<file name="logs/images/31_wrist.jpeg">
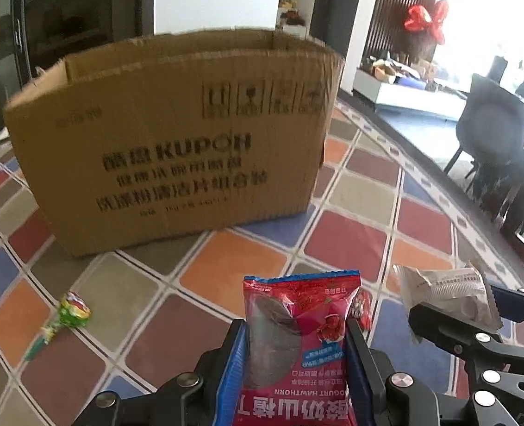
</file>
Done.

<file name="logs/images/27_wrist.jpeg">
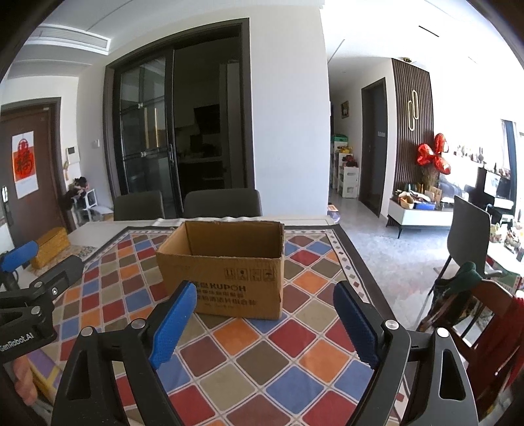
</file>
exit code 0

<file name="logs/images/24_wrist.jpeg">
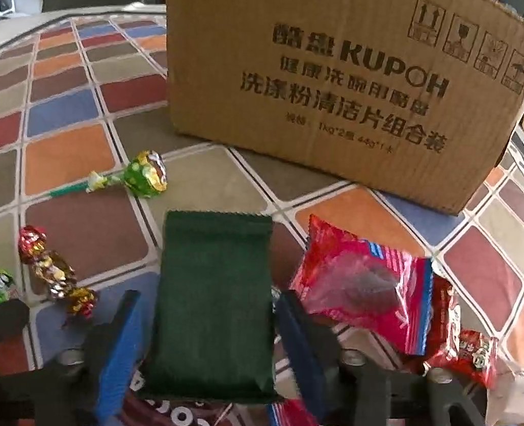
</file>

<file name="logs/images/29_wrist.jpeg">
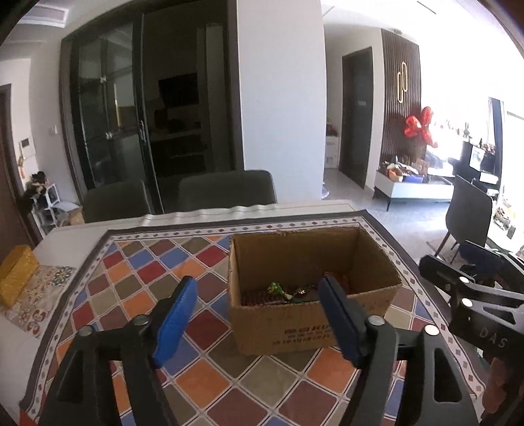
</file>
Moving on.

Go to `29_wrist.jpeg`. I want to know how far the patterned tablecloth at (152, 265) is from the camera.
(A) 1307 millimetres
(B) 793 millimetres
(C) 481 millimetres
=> C
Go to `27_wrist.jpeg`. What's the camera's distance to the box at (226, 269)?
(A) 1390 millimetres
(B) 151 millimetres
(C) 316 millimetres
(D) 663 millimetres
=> C
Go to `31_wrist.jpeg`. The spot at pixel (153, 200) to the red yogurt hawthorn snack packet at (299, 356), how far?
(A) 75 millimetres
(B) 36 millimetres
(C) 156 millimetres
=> C
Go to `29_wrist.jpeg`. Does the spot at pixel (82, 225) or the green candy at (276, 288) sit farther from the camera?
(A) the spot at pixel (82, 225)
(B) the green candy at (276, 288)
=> A
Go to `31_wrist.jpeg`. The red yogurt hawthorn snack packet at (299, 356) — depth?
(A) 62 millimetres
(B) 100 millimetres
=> B
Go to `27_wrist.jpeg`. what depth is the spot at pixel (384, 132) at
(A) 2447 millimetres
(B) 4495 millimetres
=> A
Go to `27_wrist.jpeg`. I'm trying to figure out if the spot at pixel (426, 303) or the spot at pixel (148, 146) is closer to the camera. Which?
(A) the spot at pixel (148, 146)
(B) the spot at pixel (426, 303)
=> B
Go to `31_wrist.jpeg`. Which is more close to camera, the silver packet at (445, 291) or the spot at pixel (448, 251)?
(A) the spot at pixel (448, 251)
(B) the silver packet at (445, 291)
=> B
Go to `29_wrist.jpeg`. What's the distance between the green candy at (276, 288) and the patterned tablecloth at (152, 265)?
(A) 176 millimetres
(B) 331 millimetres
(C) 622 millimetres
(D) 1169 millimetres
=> B
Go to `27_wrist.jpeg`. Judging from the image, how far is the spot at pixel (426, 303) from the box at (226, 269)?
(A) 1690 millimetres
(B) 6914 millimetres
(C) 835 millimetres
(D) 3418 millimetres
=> A
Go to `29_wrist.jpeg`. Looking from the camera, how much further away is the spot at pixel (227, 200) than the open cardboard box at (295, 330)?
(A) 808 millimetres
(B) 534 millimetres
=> B
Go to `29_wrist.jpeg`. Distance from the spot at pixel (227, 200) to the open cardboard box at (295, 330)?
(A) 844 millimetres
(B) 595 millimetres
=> B
